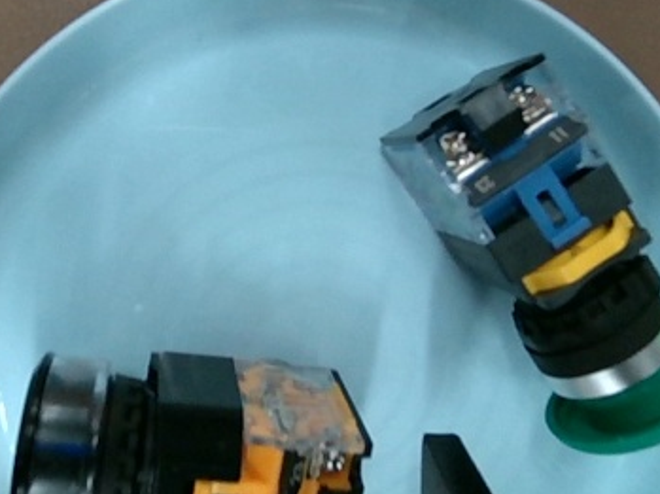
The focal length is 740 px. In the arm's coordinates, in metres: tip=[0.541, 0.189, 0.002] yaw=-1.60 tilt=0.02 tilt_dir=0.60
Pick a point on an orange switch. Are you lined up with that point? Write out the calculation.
Orange switch: at (191, 460)
Where the gripper would land: (209, 453)
Gap right in the image ≈ -0.001 m
Gap up in the image ≈ 0.013 m
Image right, in the arm's axes = (cos(yaw), sin(yaw)) = (cos(-1.60), sin(-1.60)) = (-0.029, -1.000)
Image up, in the arm's axes = (-sin(yaw), cos(yaw)) = (1.000, -0.029)
Move = gap right × image right + gap up × image up = -0.001 × (-0.029, -1.000) + 0.013 × (1.000, -0.029) = (0.013, 0.001) m
New position = tip + move = (0.541, 0.189) + (0.013, 0.001) = (0.554, 0.190) m
Distance to move = √(0.013² + 0.001²) = 0.013 m
Lined up (within 0.02 m)? 0.013 < 0.02, so yes
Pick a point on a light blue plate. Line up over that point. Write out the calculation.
Light blue plate: at (210, 148)
Where the gripper would land: (209, 453)
Gap right in the image ≈ 0.001 m
Gap up in the image ≈ 0.068 m
Image right, in the arm's axes = (cos(yaw), sin(yaw)) = (cos(-1.60), sin(-1.60)) = (-0.029, -1.000)
Image up, in the arm's axes = (-sin(yaw), cos(yaw)) = (1.000, -0.029)
Move = gap right × image right + gap up × image up = 0.001 × (-0.029, -1.000) + 0.068 × (1.000, -0.029) = (0.068, -0.003) m
New position = tip + move = (0.541, 0.189) + (0.068, -0.003) = (0.609, 0.186) m
Distance to move = √(0.068² + (-0.003)²) = 0.068 m
Lined up already (within 0.02 m)? 0.068 ≥ 0.02, so no
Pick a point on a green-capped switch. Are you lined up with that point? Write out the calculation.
Green-capped switch: at (553, 245)
Where the gripper would land: (209, 453)
Gap right in the image ≈ 0.067 m
Gap up in the image ≈ 0.050 m
Image right, in the arm's axes = (cos(yaw), sin(yaw)) = (cos(-1.60), sin(-1.60)) = (-0.029, -1.000)
Image up, in the arm's axes = (-sin(yaw), cos(yaw)) = (1.000, -0.029)
Move = gap right × image right + gap up × image up = 0.067 × (-0.029, -1.000) + 0.050 × (1.000, -0.029) = (0.048, -0.068) m
New position = tip + move = (0.541, 0.189) + (0.048, -0.068) = (0.589, 0.121) m
Distance to move = √(0.048² + (-0.068)²) = 0.083 m
Lined up (within 0.02 m)? 0.083 ≥ 0.02, so no
